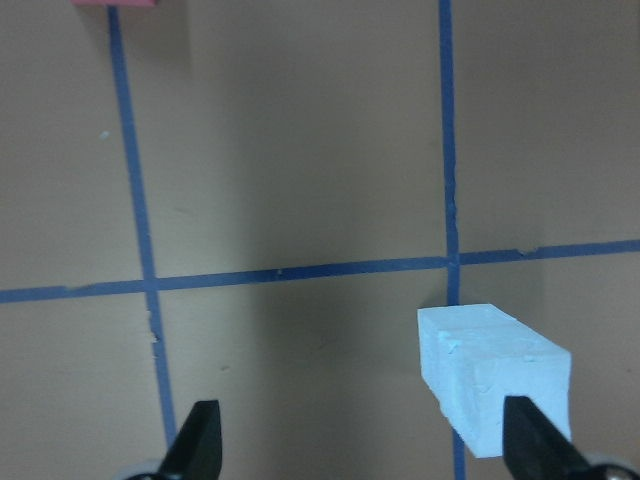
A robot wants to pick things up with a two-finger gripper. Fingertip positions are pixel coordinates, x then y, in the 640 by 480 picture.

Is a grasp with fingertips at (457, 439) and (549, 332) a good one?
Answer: Yes

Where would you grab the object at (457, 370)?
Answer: [[448, 431], [551, 334]]

